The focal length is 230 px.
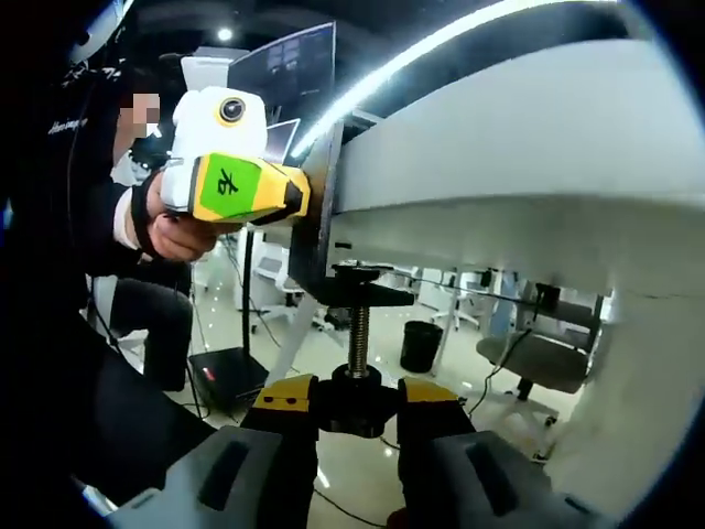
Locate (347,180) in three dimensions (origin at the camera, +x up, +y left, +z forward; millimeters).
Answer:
(24, 4, 64)

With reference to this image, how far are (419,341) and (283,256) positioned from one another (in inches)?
41.15

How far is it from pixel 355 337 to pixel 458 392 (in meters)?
1.36

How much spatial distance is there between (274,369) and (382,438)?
50.5 centimetres

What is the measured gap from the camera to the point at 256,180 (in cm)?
6.4

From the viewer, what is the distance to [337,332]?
1872 millimetres

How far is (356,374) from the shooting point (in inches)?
3.60

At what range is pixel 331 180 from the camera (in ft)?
0.21

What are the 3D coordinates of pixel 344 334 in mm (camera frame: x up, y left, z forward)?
(-565, 148, 1837)

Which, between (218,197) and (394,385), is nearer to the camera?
(218,197)

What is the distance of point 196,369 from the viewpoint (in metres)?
0.80

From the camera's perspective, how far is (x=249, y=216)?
72mm

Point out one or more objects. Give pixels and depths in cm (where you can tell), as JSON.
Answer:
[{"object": "black box", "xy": [225, 375], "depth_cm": 82.8}, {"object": "desk", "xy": [529, 165]}, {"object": "black knob", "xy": [355, 406], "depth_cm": 8.5}, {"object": "bin", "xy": [419, 345], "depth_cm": 135.7}, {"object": "person", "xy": [66, 220]}, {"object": "chair", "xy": [529, 358]}]

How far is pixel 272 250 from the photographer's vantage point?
163.7 centimetres

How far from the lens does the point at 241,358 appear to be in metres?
1.01

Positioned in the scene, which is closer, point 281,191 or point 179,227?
point 281,191

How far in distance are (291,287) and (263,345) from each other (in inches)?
17.20

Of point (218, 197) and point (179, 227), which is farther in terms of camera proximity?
point (179, 227)
